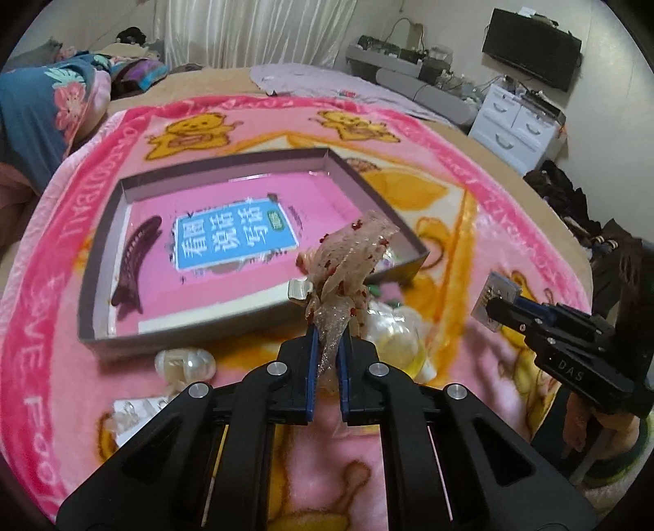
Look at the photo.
(1) Which is further off, the point at [497, 215] or the point at [451, 146]?
Solution: the point at [451, 146]
(2) How far away from the viewer does the point at [181, 116] sit? No need to be exact.
Solution: 458 millimetres
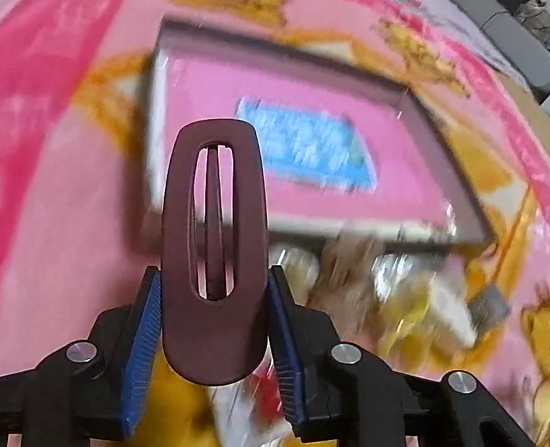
(3) Which is further off, the point at [405, 102] or the point at [408, 408]?
Solution: the point at [405, 102]
(4) How far away from the viewer does the point at [111, 21] sit? No need to be exact.
Solution: 339 millimetres
